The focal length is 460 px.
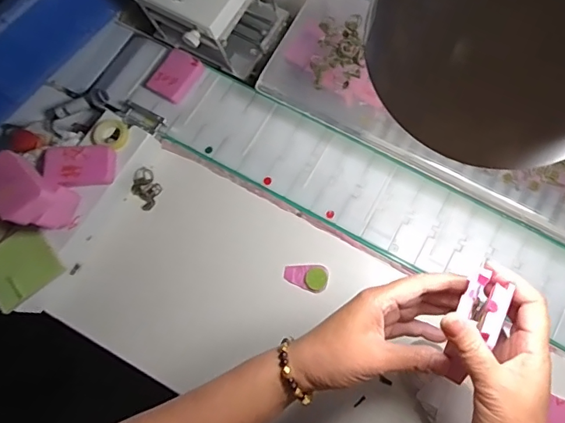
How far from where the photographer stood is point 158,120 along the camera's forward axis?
670 mm

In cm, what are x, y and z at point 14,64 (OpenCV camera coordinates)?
(-34.0, -19.5, 67.6)

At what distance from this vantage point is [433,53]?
0.17 meters

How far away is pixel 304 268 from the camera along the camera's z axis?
1.987 ft

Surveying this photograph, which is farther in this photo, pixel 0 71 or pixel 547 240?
pixel 0 71

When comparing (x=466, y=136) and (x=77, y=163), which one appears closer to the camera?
(x=466, y=136)

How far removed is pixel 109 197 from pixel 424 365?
18.07 inches

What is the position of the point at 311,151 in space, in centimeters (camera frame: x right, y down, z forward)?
(4.5, -8.2, 63.0)

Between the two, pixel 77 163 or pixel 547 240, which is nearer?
pixel 547 240

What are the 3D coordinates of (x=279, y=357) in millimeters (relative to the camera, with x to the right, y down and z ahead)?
(1, 110, 363)

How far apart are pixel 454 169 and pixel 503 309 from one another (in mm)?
318

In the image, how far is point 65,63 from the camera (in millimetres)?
729

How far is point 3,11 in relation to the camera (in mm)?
617

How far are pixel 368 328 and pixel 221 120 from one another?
406 millimetres

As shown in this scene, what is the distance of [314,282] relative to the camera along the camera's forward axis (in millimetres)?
588

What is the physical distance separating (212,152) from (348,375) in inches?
15.76

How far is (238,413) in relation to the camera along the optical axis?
0.36 m

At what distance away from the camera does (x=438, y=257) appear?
56.3 centimetres

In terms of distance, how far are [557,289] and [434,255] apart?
0.16m

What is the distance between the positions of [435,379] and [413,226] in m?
0.19

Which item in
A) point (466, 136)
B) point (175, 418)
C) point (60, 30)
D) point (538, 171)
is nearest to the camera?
point (466, 136)

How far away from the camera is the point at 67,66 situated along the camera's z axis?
73.1 centimetres

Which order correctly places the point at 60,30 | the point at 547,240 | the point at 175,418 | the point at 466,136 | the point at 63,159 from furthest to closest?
1. the point at 60,30
2. the point at 63,159
3. the point at 547,240
4. the point at 175,418
5. the point at 466,136
